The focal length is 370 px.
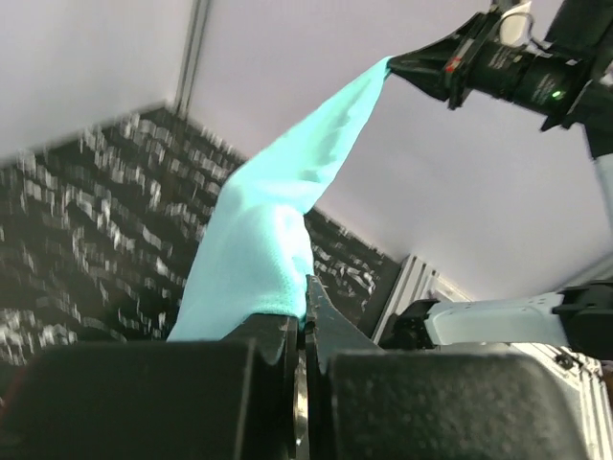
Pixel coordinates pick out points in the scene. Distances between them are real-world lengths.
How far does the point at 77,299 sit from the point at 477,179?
2.548 feet

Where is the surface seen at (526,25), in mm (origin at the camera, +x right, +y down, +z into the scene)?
(270, -257, 457)

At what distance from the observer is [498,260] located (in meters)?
0.869

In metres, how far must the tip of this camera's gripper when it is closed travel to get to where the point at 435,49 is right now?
0.422

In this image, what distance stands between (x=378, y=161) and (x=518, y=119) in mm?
290

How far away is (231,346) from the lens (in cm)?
3.6

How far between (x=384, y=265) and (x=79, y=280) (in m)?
0.624

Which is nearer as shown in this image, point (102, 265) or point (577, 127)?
point (102, 265)

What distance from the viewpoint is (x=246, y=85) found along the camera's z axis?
0.903 meters

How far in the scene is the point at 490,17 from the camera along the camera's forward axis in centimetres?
42.4

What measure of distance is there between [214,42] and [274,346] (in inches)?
37.61

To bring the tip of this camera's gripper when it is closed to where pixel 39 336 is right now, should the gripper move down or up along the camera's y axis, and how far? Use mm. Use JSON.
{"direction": "down", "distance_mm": 124}

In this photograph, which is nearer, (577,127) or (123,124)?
(577,127)

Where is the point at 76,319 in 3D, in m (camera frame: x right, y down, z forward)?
(-0.343, 0.127, 0.547)

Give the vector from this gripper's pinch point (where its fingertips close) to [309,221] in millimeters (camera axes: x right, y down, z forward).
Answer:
(6, -47, 736)

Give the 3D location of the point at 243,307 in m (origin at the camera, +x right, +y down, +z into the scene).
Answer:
(-0.019, 0.022, 0.110)

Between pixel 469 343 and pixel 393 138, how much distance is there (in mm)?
451

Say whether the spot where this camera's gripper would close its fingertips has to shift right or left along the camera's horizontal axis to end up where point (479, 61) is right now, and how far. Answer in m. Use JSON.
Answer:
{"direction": "right", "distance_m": 0.198}

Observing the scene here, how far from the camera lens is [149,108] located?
919mm

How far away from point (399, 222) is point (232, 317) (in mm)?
855

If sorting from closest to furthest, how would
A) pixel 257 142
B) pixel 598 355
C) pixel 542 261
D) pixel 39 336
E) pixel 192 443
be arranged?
pixel 192 443
pixel 598 355
pixel 39 336
pixel 542 261
pixel 257 142

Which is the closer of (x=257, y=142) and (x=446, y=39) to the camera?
(x=446, y=39)

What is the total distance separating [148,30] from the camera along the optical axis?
769mm

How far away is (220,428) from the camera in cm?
3.0

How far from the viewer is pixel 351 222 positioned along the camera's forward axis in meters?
0.937

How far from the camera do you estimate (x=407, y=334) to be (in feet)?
2.069

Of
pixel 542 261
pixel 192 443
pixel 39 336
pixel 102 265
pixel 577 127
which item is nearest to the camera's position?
pixel 192 443
